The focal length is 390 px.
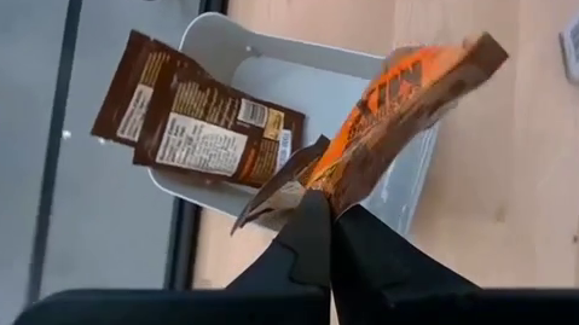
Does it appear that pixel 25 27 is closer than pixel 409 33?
No

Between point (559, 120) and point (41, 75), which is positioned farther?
point (41, 75)

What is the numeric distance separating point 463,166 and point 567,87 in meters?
0.092

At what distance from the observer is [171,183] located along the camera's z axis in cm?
29.3

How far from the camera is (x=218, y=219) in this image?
35.9 cm

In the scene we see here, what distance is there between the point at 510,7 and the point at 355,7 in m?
0.120

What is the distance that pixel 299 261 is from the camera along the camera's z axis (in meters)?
0.068

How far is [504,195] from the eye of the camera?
29.1 cm

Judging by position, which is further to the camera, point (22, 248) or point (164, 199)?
point (22, 248)

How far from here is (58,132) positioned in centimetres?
149.0

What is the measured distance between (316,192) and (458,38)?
26.0 centimetres

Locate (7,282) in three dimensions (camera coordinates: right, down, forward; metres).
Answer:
(-1.099, 0.467, 1.526)

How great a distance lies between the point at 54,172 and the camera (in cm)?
148.5

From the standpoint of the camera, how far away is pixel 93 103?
4.747 feet

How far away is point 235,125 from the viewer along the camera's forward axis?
30.3 centimetres

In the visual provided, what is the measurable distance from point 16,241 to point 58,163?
1.175 feet

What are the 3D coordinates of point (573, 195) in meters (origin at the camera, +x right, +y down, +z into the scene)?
(0.202, 0.023, 0.277)
